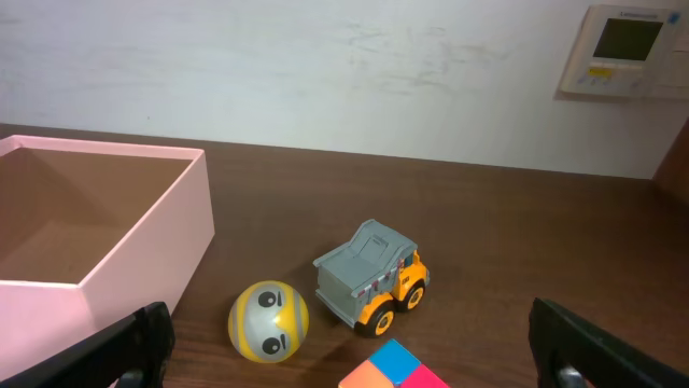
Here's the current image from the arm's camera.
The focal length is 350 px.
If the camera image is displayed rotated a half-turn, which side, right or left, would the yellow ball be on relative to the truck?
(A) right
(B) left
(A)
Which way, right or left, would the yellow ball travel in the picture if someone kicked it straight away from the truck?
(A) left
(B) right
(A)
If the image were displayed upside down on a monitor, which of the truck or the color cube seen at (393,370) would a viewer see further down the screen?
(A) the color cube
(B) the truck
(B)
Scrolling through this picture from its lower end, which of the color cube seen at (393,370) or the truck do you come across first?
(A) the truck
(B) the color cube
(B)
